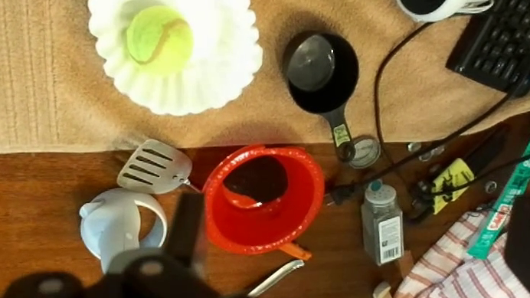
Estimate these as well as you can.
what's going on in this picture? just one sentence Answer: a gripper's view looks down on a cluttered wooden surface partly covered by a tan towel, with a tennis ball in a white fluted bowl, a black measuring cup, a red bowl, a slotted spatula head and other odds and ends.
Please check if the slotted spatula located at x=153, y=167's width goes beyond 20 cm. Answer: No
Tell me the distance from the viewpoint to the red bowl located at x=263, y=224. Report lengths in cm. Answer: I'd say 67.8 cm.
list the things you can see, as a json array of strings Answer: ["tennis ball", "white fluted bowl", "tan towel", "black measuring cup", "red bowl", "slotted spatula head", "white mug-like object", "clear bottle with a dark cap", "black keyboard", "black cables", "striped cloth", "green packet or tube", "gripper fingers"]
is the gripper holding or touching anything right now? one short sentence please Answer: it doesn't look like the gripper is holding anything, though its blurry dark fingers are close to the red bowl.
